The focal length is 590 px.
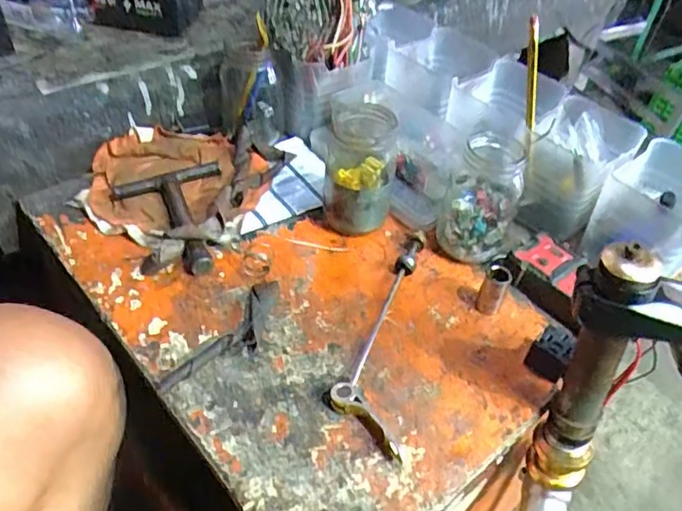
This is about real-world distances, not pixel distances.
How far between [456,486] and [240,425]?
0.147 meters

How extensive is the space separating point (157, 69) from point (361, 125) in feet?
0.721

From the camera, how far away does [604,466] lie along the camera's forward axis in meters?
0.910

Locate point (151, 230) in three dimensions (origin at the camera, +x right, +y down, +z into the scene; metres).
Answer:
(-0.163, -0.021, 0.517)

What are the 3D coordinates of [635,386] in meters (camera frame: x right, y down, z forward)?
(0.522, 0.233, 1.015)

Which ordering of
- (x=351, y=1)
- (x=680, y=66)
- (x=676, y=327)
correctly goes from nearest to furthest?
1. (x=676, y=327)
2. (x=351, y=1)
3. (x=680, y=66)

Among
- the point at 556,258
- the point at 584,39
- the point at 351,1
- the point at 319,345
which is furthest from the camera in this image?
the point at 584,39

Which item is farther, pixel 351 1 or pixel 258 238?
pixel 351 1

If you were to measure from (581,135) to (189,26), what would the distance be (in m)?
0.410

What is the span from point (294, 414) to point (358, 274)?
14.5cm

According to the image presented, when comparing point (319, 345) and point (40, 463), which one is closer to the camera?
point (40, 463)

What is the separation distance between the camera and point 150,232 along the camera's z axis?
51.4 cm

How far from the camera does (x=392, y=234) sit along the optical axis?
543 mm

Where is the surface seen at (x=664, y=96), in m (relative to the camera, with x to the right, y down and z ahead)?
(0.867, -0.425, 1.532)

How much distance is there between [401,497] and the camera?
36.7 centimetres

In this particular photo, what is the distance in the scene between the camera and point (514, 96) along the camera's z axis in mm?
665

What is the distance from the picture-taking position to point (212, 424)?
395 mm

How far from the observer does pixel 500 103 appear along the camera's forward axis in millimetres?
653

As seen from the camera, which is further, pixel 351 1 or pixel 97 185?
pixel 351 1

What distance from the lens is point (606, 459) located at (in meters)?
0.921

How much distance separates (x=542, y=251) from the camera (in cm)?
50.8

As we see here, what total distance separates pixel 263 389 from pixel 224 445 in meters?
0.049

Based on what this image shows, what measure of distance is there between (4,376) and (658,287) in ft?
1.243
